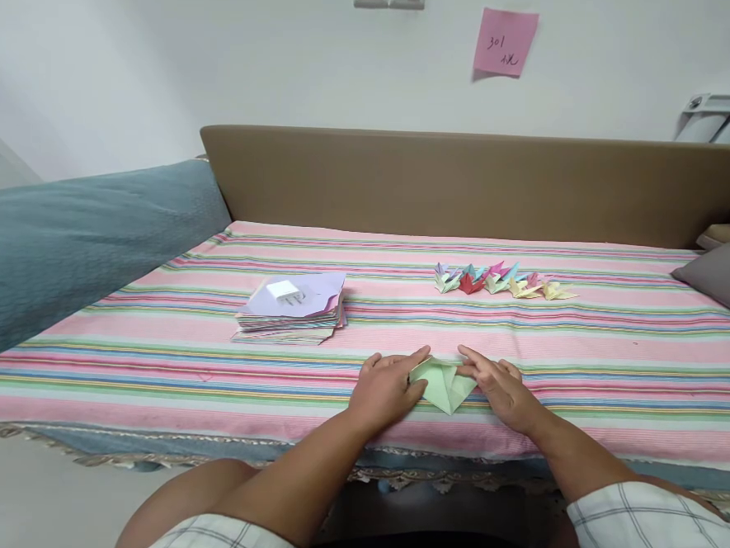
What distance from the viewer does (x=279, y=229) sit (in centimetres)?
89.0

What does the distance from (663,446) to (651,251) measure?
2.434 ft

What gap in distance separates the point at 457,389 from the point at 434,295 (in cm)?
25.3

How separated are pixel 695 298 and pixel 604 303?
0.733 feet

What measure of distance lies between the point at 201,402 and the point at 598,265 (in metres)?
0.909

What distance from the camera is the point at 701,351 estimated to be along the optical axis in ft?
1.058

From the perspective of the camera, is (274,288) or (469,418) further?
(274,288)

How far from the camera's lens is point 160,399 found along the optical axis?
1.316 ft

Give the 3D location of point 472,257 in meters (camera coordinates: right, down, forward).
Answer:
(0.258, -0.053, 0.596)

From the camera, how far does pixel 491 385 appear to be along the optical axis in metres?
0.255

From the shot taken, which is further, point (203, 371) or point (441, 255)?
point (441, 255)

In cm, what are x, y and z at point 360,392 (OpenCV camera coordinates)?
(-0.4, 19.1, 32.0)

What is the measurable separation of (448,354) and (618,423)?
0.231 meters

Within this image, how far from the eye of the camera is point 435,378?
1.146 feet

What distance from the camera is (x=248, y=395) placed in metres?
0.375

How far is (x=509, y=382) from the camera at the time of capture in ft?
0.888

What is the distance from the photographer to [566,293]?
0.476 metres

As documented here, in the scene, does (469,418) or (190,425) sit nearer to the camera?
(469,418)

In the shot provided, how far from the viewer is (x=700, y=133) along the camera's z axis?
0.614 m

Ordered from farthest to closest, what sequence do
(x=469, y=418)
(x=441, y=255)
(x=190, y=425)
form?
1. (x=441, y=255)
2. (x=190, y=425)
3. (x=469, y=418)

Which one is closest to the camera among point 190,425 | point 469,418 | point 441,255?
point 469,418

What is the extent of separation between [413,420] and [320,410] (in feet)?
0.391

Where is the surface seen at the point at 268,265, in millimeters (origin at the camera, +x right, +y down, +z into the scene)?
(-215, -25, 680)
